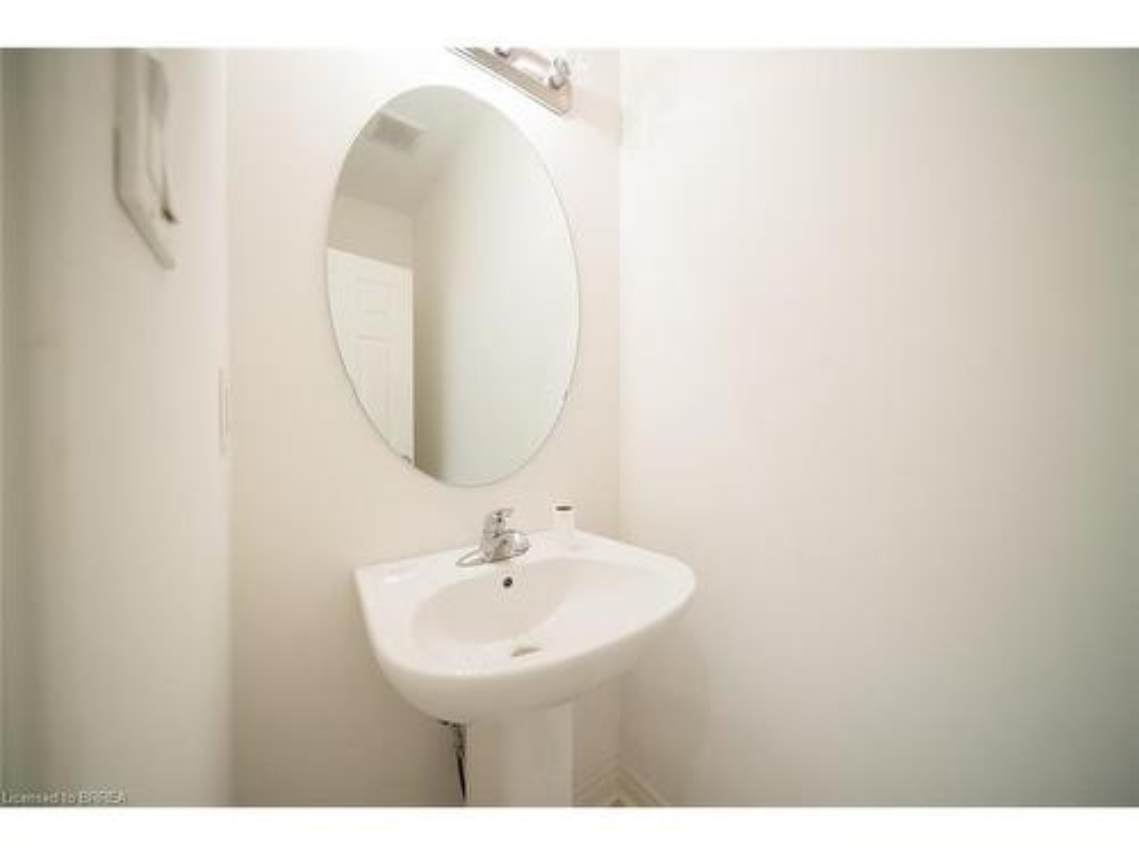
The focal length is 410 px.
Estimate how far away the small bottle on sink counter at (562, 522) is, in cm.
96.4
